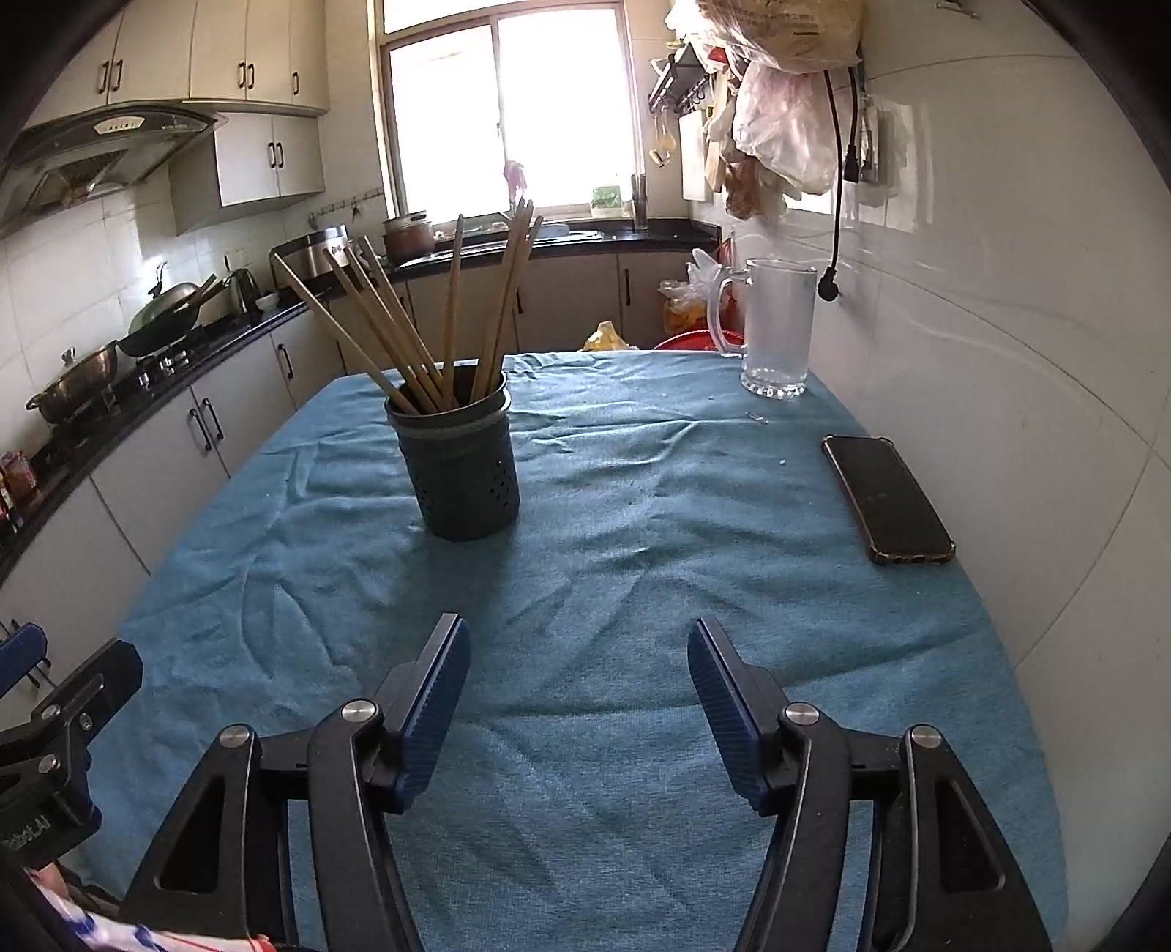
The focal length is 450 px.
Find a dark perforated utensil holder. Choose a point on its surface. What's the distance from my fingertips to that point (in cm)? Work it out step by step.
Where the fingertips would meet: pixel (581, 630), depth ~ 12.9 cm
Dark perforated utensil holder: pixel (457, 454), depth ~ 26.8 cm
Ahead = object depth - fingertip depth = 26.8 - 12.9 = 13.9 cm
Right of the fingertips ~ -7.4 cm
Down from the fingertips ~ -6.8 cm
Distance = sqrt(ahead**2 + right**2 + down**2) = sqrt(13.9**2 + (-7.4)**2 + (-6.8)**2) = 17.2 cm
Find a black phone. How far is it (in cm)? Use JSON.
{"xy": [900, 526], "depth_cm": 27.4}
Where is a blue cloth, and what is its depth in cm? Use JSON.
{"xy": [579, 818], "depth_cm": 16.2}
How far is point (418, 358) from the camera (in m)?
0.288
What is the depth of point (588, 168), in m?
1.590
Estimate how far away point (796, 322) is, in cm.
41.4
